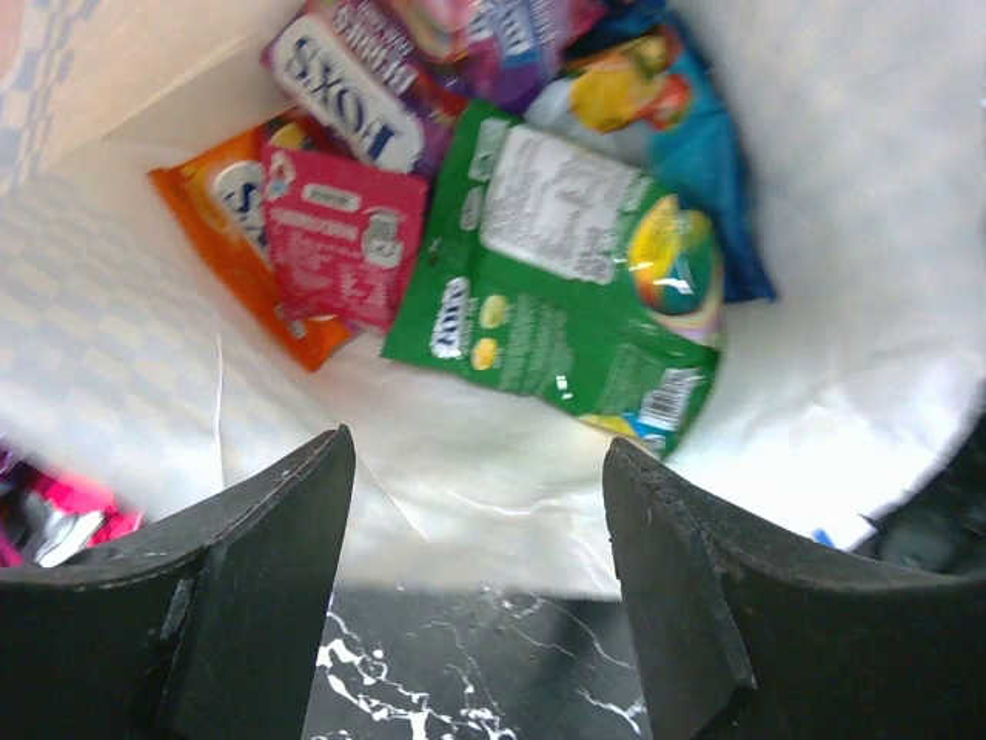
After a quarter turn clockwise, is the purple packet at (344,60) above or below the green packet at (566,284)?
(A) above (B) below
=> A
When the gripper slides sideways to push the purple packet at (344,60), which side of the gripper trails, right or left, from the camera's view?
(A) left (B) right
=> B
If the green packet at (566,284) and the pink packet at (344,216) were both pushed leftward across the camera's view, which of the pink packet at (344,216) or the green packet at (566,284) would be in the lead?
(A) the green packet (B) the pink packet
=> B
